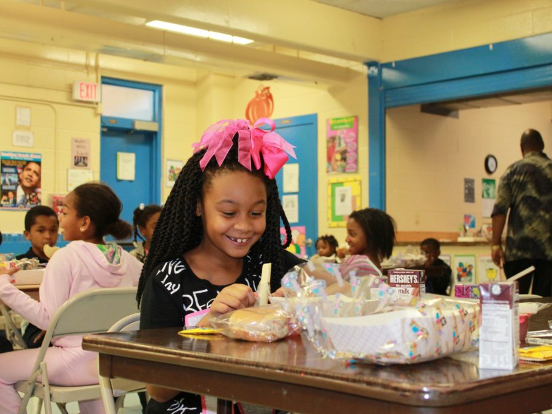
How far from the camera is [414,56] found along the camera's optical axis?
636cm

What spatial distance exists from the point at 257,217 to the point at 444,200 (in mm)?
5750

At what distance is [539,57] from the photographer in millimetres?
5511

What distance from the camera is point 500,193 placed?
16.2 feet

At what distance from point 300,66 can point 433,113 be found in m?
1.44

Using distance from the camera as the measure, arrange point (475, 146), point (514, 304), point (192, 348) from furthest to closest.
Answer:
1. point (475, 146)
2. point (192, 348)
3. point (514, 304)

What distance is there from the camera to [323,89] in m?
7.05

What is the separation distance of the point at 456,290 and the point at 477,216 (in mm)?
6198

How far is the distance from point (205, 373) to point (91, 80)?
637cm

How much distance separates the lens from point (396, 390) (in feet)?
2.60

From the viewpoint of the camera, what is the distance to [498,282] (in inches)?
37.1

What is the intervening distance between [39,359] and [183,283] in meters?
0.99

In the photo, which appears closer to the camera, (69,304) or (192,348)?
(192,348)

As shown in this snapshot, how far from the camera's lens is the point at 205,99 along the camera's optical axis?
796cm

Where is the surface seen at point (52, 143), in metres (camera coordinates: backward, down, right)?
(-6.73, -0.57, -2.02)

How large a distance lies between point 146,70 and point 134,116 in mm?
491

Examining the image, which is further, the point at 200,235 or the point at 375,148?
the point at 375,148

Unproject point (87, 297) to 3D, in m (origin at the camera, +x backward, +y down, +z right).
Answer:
(-2.35, 0.29, -0.59)

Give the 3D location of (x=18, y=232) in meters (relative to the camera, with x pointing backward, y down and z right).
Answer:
(-6.47, 0.22, -2.23)

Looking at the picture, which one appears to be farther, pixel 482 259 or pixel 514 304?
pixel 482 259

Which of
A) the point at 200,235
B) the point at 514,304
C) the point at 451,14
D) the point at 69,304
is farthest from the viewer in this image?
the point at 451,14

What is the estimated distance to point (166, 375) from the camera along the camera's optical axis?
1.11 m

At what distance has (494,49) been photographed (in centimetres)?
579
